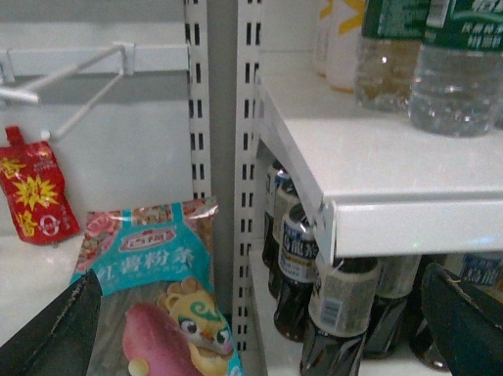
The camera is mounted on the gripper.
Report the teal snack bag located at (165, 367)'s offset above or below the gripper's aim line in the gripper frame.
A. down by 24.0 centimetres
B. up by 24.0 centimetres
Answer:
A
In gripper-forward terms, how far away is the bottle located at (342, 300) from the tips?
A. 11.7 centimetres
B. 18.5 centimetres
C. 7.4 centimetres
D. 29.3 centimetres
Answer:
B
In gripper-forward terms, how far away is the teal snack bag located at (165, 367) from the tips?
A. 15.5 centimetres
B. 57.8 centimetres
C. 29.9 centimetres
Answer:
A
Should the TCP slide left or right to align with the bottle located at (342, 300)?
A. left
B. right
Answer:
B
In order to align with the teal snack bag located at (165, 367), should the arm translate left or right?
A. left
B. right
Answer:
A
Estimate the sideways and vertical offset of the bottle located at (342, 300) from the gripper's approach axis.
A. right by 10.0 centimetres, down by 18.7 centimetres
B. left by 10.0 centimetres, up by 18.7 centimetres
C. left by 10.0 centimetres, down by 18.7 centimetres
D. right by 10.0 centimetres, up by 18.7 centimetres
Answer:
A
